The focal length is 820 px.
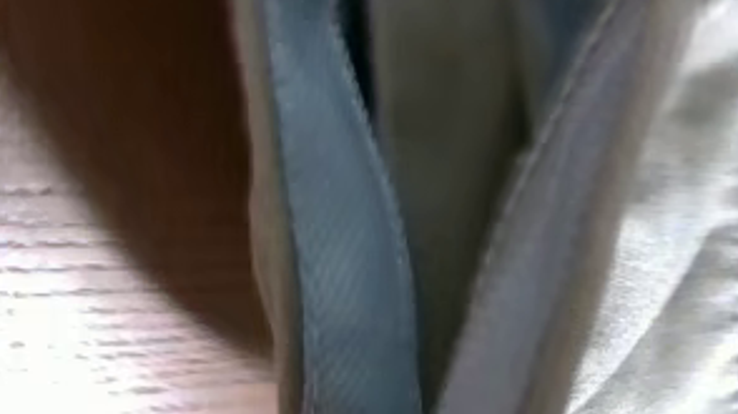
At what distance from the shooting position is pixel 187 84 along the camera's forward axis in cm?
14.4

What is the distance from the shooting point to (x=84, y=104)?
0.137 m

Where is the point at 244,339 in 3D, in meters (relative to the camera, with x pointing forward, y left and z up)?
(0.170, 0.025, -0.027)

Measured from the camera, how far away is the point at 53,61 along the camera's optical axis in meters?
0.132

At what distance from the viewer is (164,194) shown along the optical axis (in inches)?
5.88

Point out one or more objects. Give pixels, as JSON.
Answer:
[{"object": "stitched band", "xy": [357, 244]}]

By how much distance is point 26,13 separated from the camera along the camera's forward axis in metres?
0.127

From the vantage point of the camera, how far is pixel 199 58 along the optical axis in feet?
0.469

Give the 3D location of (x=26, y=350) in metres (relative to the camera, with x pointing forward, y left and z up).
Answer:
(0.148, 0.061, -0.025)

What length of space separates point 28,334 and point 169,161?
0.039m

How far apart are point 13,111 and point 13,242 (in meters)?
0.023

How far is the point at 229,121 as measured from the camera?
15.0cm

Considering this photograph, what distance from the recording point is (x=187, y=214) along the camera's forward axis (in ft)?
0.503
